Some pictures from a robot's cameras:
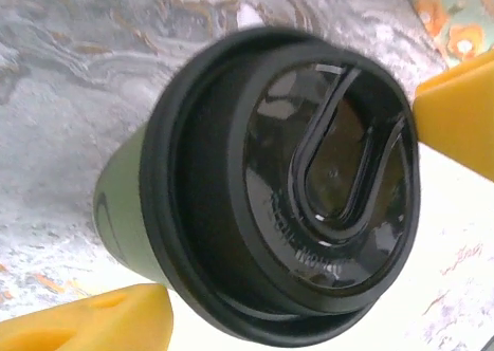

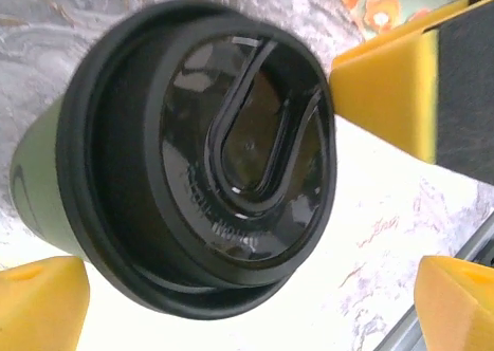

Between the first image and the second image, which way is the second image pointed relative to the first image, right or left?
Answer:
right
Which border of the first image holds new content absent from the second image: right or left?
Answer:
left
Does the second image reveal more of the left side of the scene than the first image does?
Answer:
no
